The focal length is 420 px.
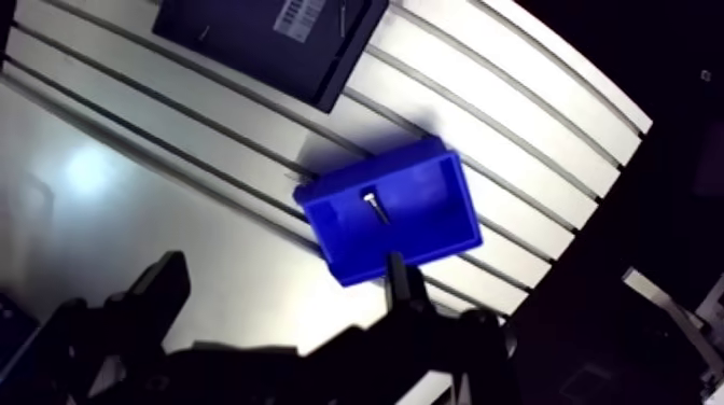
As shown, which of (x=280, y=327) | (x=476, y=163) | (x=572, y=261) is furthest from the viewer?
(x=572, y=261)

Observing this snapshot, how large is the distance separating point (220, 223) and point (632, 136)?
0.505 m

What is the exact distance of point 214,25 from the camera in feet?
1.230

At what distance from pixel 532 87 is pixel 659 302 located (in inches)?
74.07

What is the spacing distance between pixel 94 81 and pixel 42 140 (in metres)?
0.121

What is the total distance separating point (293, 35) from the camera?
37.9cm

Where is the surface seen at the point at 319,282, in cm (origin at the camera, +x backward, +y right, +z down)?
(-49.6, -4.6, 8.4)

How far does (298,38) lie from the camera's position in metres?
0.380

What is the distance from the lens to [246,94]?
41.8cm

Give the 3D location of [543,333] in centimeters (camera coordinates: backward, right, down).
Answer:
(-168.1, 84.1, 54.2)

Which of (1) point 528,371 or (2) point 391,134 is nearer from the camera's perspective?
(2) point 391,134

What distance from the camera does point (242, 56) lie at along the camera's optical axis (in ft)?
1.276

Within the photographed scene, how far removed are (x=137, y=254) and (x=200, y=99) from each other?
22.9cm

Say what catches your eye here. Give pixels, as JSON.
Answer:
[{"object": "pale label", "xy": [295, 16]}]

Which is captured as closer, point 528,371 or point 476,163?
point 476,163

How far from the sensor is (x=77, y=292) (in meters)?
0.524

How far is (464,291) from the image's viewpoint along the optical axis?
506mm

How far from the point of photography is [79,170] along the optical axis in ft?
1.451
